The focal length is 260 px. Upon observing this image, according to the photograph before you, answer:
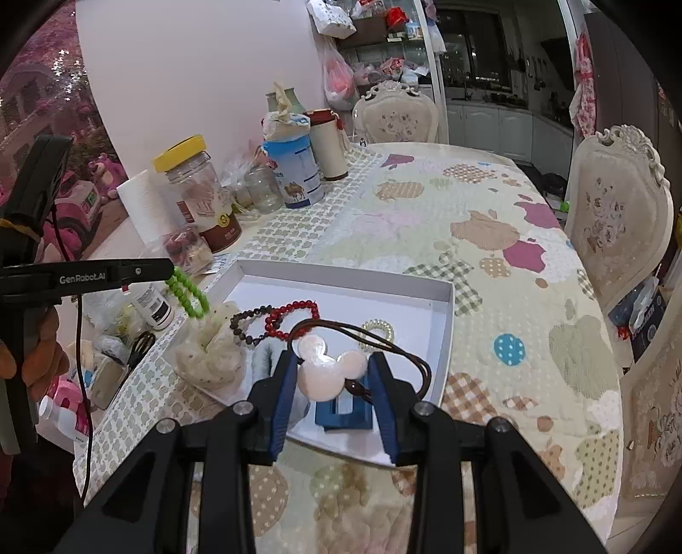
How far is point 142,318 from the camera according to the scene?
37.8 cm

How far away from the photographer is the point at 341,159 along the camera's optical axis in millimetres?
617

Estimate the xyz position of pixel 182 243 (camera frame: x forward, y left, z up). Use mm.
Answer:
(438, 279, 91)

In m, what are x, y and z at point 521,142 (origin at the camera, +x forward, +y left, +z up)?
(2.048, -2.258, 1.742)

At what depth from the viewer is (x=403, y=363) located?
0.257m

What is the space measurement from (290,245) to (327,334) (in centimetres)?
22.3

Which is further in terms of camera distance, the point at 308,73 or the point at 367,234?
the point at 308,73

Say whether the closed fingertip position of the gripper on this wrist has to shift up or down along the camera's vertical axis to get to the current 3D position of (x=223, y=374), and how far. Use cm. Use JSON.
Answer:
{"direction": "down", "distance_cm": 5.8}

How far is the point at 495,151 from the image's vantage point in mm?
2309

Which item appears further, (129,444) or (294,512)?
(129,444)

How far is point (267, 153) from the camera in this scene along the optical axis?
48.9 cm

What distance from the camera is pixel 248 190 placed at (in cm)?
58.7

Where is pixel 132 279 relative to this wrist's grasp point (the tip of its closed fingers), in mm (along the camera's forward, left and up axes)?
(18, 141, 45)

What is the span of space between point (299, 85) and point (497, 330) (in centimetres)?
123.2

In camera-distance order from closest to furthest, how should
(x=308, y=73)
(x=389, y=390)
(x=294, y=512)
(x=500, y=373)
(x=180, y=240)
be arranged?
1. (x=389, y=390)
2. (x=294, y=512)
3. (x=500, y=373)
4. (x=180, y=240)
5. (x=308, y=73)

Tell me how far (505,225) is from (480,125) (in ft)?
9.548

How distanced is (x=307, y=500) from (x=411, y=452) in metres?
0.190

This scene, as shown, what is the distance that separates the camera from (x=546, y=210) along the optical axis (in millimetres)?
379

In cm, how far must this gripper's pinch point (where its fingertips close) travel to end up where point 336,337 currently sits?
17.1

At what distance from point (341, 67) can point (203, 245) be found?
131.2 centimetres

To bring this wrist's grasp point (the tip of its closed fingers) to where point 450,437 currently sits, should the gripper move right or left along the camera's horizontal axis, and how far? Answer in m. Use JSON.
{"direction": "right", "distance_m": 0.032}

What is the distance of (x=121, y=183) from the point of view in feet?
1.288

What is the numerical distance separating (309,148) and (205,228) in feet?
0.923

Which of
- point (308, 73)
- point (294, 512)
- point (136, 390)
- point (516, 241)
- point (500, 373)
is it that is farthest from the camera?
point (308, 73)

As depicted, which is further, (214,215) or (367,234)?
(214,215)

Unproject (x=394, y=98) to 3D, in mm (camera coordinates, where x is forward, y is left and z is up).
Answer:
(1098, -353, 1047)

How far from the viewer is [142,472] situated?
0.042m
